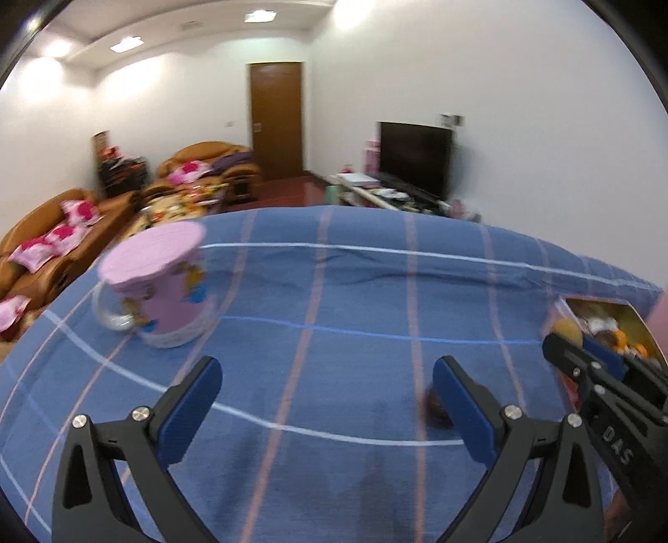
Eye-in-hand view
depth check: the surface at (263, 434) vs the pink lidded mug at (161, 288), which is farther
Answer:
Of the surface at (263, 434) and the pink lidded mug at (161, 288), the one farther from the camera is the pink lidded mug at (161, 288).
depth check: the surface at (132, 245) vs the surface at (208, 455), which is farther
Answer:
Of the surface at (132, 245) and the surface at (208, 455), the one farther from the camera is the surface at (132, 245).
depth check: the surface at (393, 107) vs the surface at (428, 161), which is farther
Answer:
Of the surface at (393, 107) and the surface at (428, 161), the one farther from the camera is the surface at (393, 107).
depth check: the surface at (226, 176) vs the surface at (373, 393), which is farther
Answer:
Of the surface at (226, 176) and the surface at (373, 393), the one farther from the camera is the surface at (226, 176).
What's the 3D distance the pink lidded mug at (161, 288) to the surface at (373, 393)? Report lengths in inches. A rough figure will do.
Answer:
The Euclidean distance from the pink lidded mug at (161, 288) to the surface at (373, 393) measures 7 inches.
